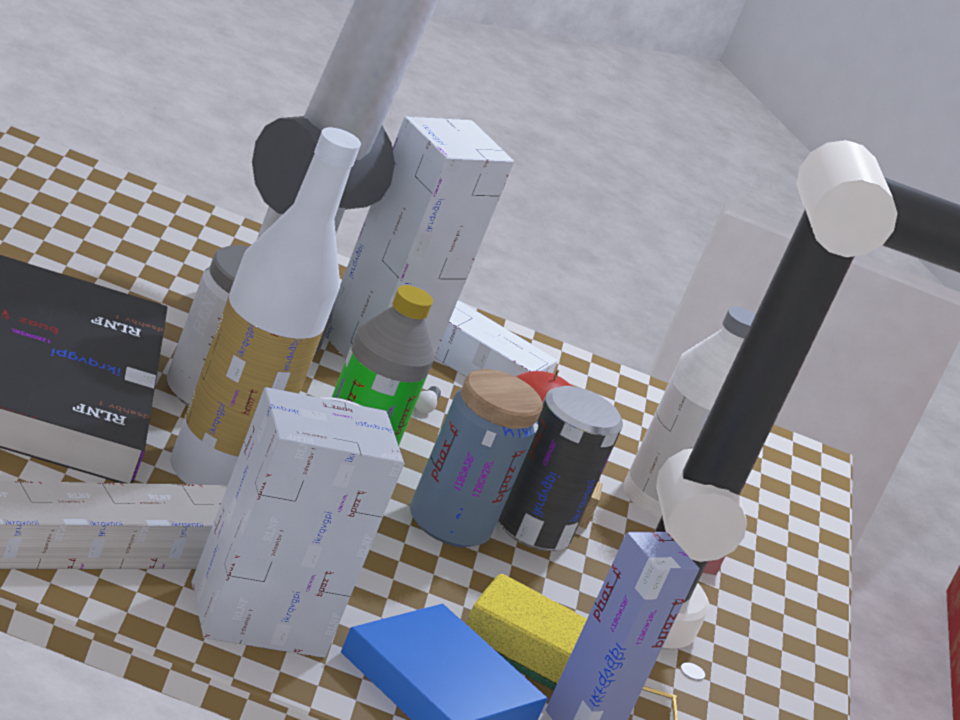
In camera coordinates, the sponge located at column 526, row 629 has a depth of 7 feet.
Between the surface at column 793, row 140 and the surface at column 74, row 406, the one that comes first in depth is the surface at column 74, row 406.
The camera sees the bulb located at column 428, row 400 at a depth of 8 feet.
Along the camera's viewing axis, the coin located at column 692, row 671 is 7 feet out.
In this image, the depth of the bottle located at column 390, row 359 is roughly 7 feet.
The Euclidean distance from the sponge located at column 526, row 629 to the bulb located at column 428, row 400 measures 1 foot.
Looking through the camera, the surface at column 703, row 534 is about 7 feet away.
